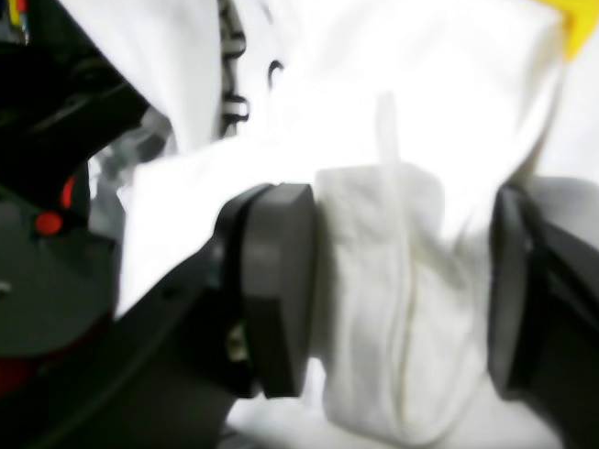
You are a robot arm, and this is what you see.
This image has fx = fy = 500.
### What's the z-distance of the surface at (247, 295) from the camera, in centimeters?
Roughly 8.8 centimeters

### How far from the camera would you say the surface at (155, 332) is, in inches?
Roughly 2.9 inches

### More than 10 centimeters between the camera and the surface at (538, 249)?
No

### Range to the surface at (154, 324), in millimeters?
Roughly 76 millimeters

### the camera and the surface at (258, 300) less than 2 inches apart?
No

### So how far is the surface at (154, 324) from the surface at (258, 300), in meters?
Roughly 0.018 meters

